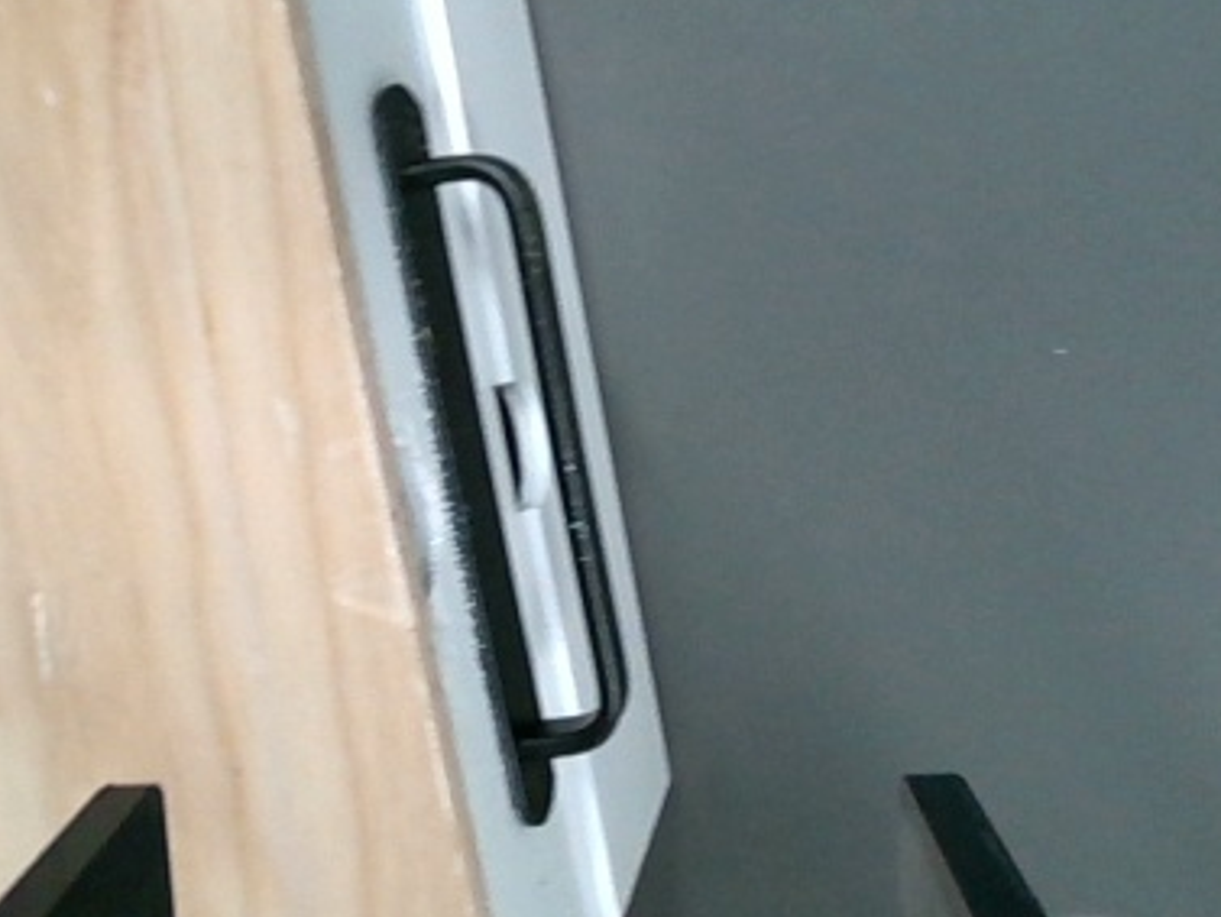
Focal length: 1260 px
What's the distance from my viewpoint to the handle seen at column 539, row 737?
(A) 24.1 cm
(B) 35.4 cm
(B) 35.4 cm
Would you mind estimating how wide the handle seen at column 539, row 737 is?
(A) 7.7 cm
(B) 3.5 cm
(B) 3.5 cm
